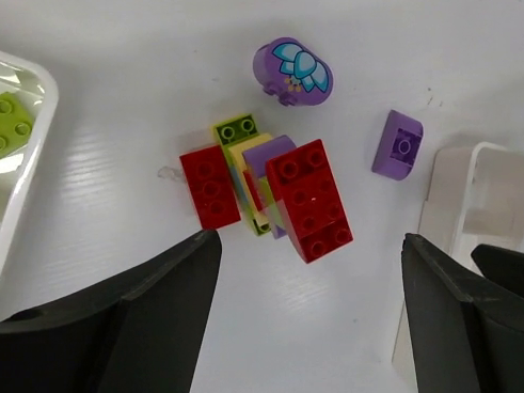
<question>If this shot were printed on clear film and looked at from the back, would the lime green lego located at (5, 120) appear on the right or left of the red lego located at (205, 166)?</question>
<answer>right</answer>
<question>With pixel x growing to the right, is the x of the red lego located at (205, 166) minus the x of the lime green lego located at (5, 120) positive or negative?</question>
<answer>positive</answer>
